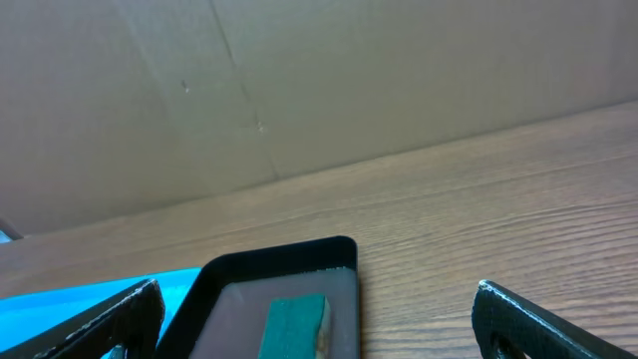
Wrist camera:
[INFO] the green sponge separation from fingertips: 8.6 in
